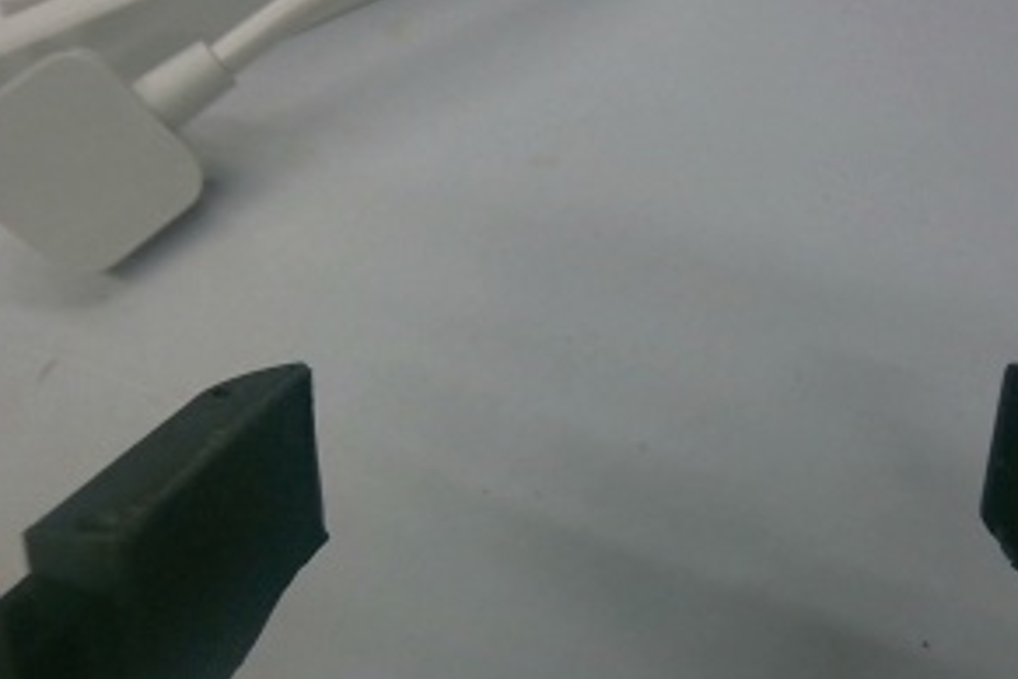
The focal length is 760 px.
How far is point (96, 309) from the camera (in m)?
0.17
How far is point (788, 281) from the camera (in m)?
0.15
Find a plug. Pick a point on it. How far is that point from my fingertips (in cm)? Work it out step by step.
Where the fingertips would meet: pixel (639, 393), depth: about 11.2 cm
Plug: pixel (75, 159), depth: about 14.9 cm
Ahead = object depth - fingertip depth = 14.9 - 11.2 = 3.7 cm
Right of the fingertips: about -10.8 cm
Down from the fingertips: about -4.4 cm
Distance = sqrt(ahead^2 + right^2 + down^2) = sqrt(3.7^2 + (-10.8)^2 + (-4.4)^2) = 12.2 cm
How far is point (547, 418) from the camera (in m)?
0.14
